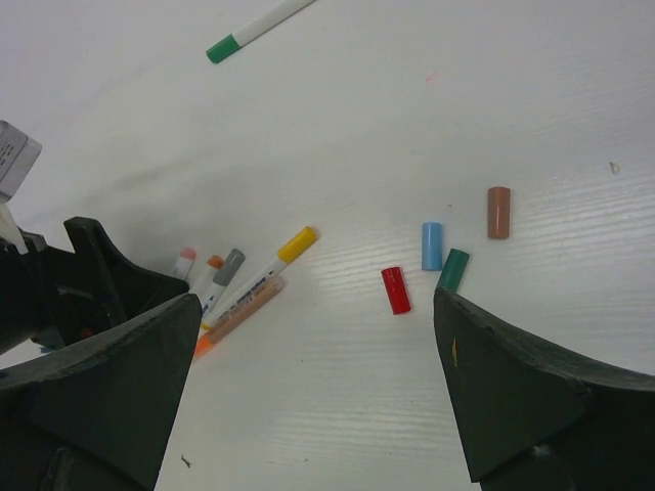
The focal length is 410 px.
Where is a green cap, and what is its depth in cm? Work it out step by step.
Location: (228, 46)
Edges: (209, 59), (235, 41)
Apparent size = √((235 − 209)² + (59 − 41)²) = 32 px
Physical size ≈ 2.8 cm
Distance from the camera = focal length × physical size / apparent size = 410 × 2.8 / 32 = 35.9 cm
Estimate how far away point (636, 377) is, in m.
0.070
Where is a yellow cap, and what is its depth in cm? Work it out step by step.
Location: (299, 244)
Edges: (282, 259), (313, 231)
Apparent size = √((313 − 282)² + (259 − 231)²) = 42 px
Physical size ≈ 3.1 cm
Distance from the camera = focal length × physical size / apparent size = 410 × 3.1 / 42 = 30.3 cm
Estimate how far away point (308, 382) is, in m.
0.291
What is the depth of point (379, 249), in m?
0.278
